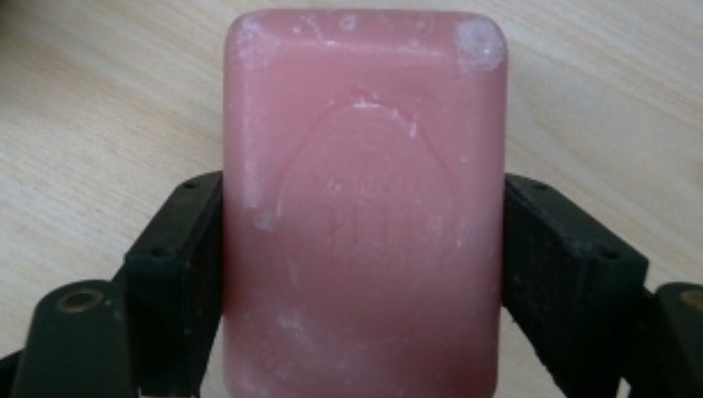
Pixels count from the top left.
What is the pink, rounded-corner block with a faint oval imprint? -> A bar of soap.
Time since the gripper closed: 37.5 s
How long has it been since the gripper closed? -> It has been 37.5 seconds since the gripper closed.
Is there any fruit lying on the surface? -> No, there isn't.
What's the distance from my viewpoint to the pink soap @ (x=362, y=212)? In cm, please. Round it. Spell it out. -> Nine centimetres.
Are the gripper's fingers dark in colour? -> Yes, they are.
